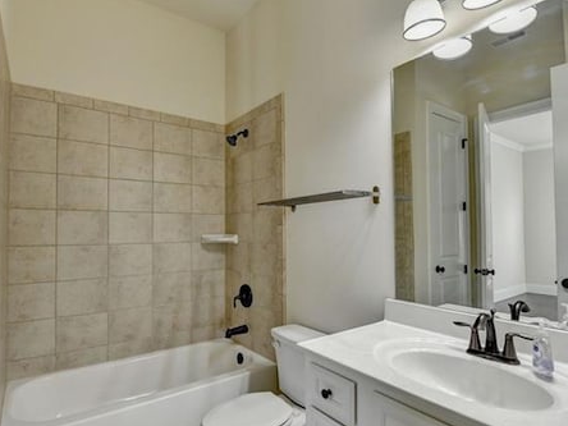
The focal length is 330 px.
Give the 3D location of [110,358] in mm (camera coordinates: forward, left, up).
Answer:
(2081, 1135, -961)

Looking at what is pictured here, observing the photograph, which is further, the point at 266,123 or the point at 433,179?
the point at 266,123

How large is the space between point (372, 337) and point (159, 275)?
166 centimetres

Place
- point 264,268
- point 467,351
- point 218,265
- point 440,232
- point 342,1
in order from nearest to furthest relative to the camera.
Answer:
1. point 467,351
2. point 440,232
3. point 342,1
4. point 264,268
5. point 218,265

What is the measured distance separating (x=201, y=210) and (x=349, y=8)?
163cm

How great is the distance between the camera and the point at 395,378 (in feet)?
2.71

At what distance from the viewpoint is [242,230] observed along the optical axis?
8.00ft

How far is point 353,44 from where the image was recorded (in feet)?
5.41

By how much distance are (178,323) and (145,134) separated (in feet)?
4.49

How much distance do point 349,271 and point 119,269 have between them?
153cm

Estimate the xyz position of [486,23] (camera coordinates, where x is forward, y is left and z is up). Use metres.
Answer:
(1.18, -0.70, 0.65)

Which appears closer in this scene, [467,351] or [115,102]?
[467,351]

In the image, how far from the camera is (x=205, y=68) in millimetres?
2647

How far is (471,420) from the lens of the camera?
2.10 feet

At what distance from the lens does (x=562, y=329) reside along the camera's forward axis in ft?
3.10

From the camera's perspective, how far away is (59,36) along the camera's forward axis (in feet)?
6.84

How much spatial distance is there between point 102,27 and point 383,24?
1.83 m

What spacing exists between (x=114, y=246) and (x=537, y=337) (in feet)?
7.31

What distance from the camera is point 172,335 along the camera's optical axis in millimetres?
2318

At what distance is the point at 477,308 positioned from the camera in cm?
116

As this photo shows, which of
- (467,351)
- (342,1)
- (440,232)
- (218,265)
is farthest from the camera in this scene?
(218,265)

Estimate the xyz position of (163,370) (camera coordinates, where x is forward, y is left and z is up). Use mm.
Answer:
(2192, 834, -1092)

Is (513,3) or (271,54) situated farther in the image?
(271,54)
